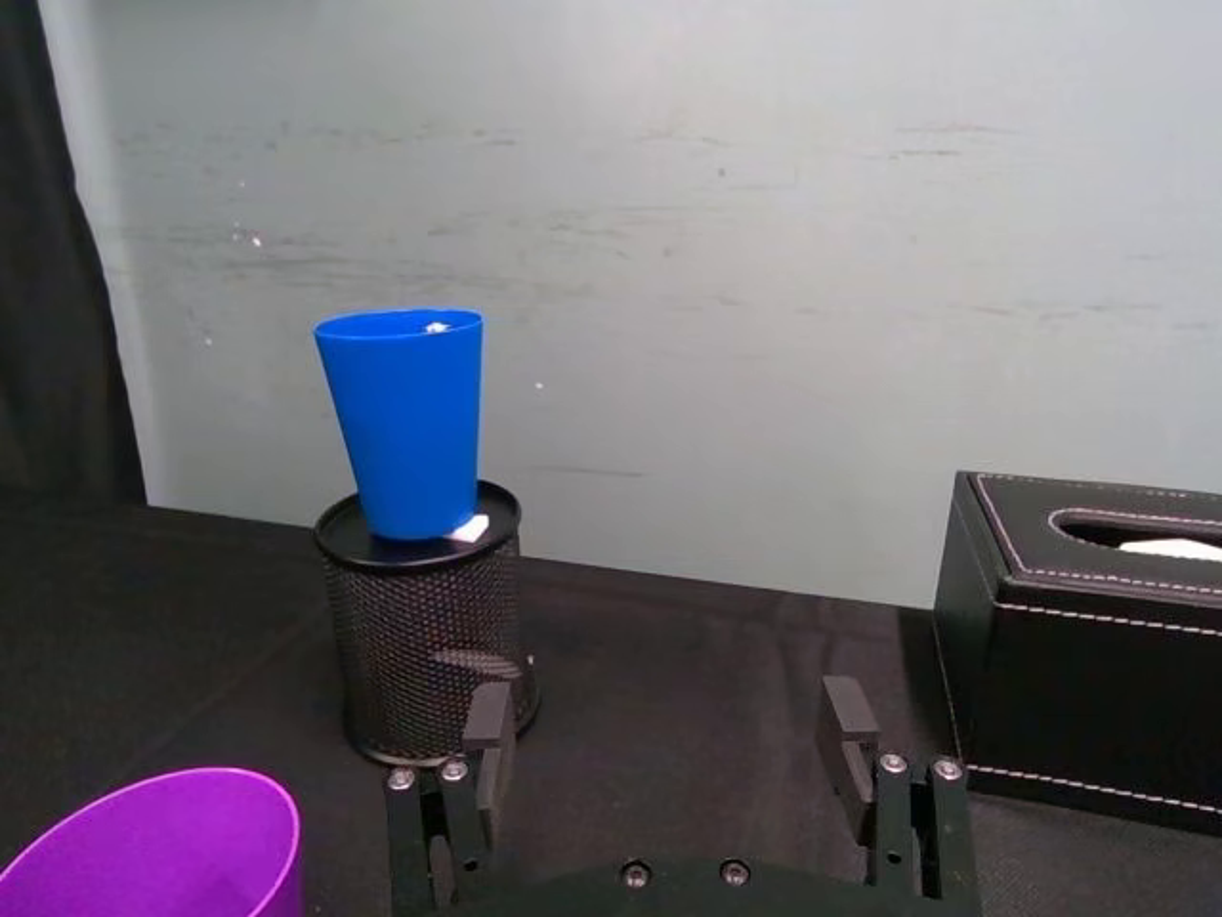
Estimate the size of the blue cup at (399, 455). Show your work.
Physical span ≈ 9.4 cm
Opposite edges: (399, 310), (399, 537)
Apparent span = 537 - 310 = 227 px
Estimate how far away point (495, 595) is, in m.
0.297
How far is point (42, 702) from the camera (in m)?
0.354
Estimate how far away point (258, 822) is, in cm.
19.9
